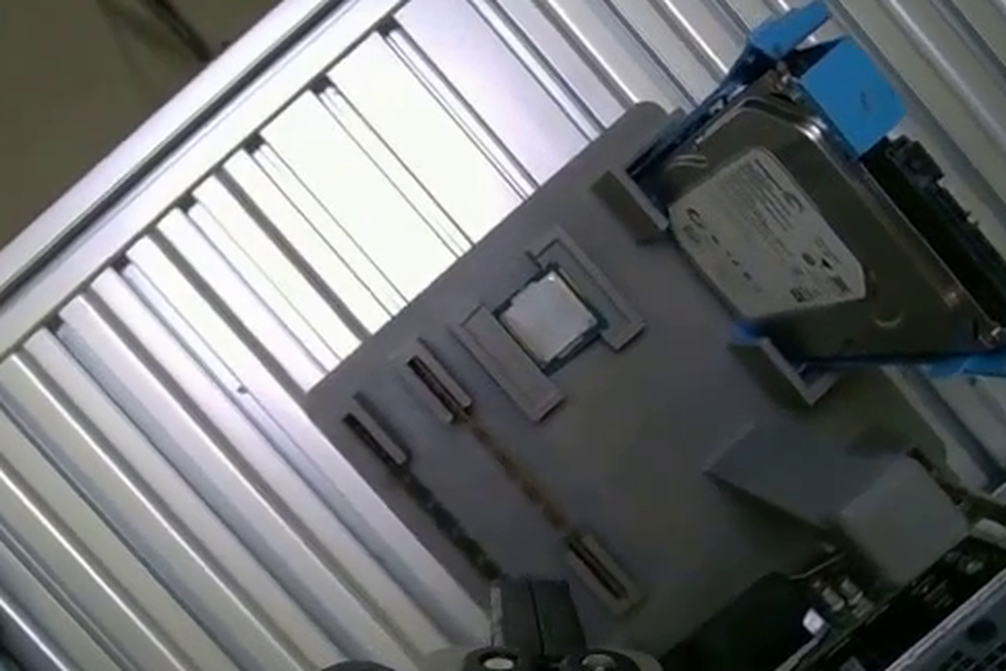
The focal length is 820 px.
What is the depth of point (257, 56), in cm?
35.4
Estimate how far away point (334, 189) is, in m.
0.362
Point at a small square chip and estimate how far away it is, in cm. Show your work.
Position in the image: (545, 313)
Edge pixels: (523, 290), (574, 349)
Size in pixels = sqrt((574 - 523)^2 + (349 - 290)^2) = 78 px
True size ≈ 3.4 cm
Depth = focal length * true size / size in pixels = 820 * 3.4 / 78 = 35.7 cm
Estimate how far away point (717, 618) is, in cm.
33.9
